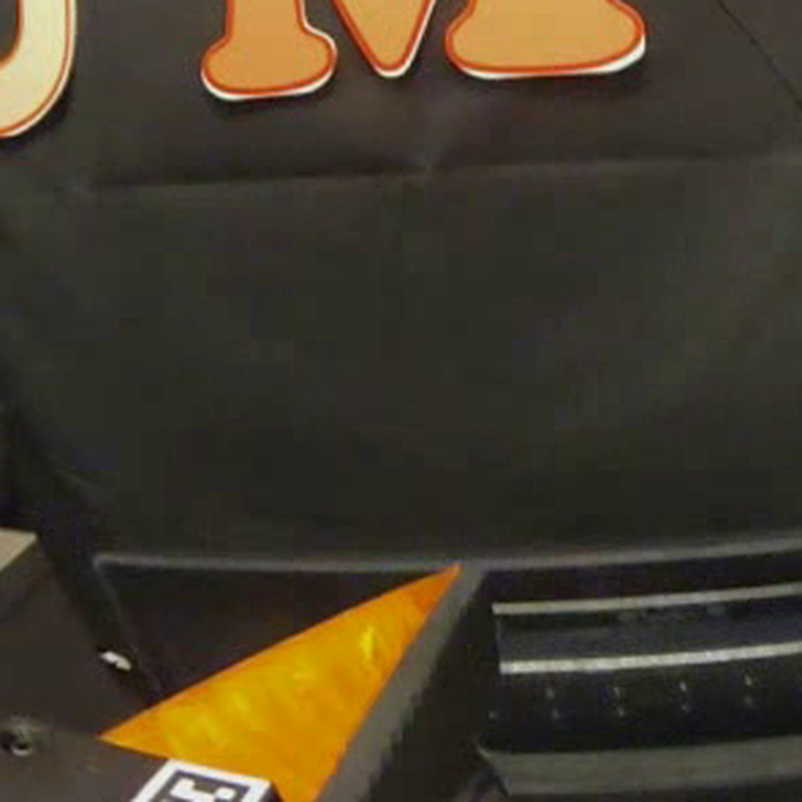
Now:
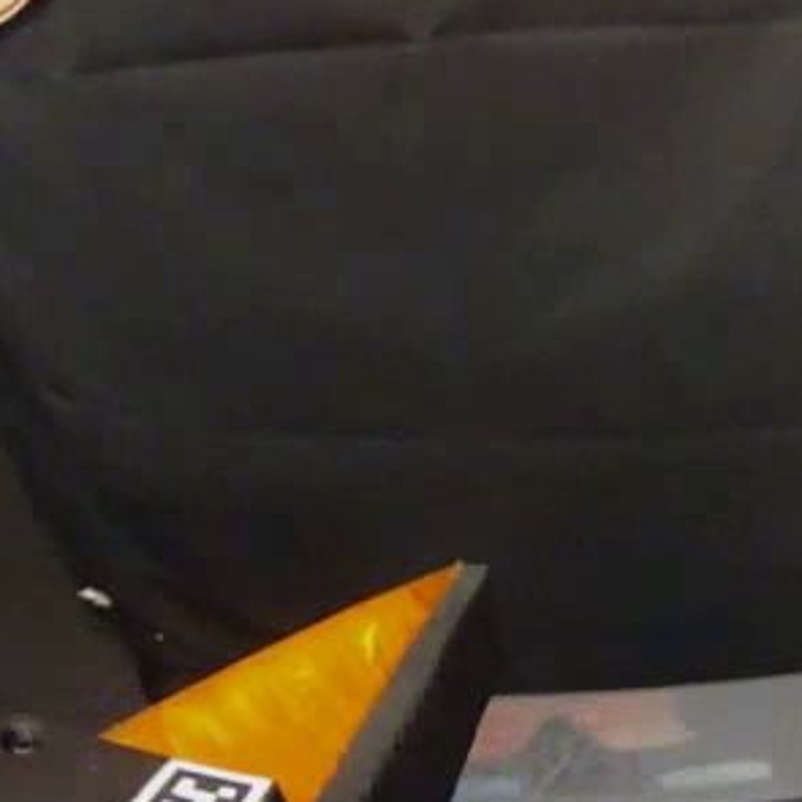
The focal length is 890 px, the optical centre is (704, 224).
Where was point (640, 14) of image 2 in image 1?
[636, 148]
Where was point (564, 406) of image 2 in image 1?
[569, 511]
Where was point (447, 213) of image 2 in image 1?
[455, 332]
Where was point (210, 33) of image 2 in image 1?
[224, 156]
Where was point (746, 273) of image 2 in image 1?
[742, 389]
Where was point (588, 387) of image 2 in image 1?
[592, 494]
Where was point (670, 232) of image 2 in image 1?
[668, 351]
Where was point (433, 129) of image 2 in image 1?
[440, 253]
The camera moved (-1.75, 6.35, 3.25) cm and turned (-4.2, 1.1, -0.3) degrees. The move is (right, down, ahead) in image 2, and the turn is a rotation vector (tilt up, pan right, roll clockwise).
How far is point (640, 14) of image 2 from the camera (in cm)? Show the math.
Match in image 1: (636, 148)
Lens distortion: too large to triangulate
Depth ~ 69.6 cm
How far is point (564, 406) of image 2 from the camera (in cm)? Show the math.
Match in image 1: (569, 511)
Lens distortion: too large to triangulate
Depth ~ 78.1 cm
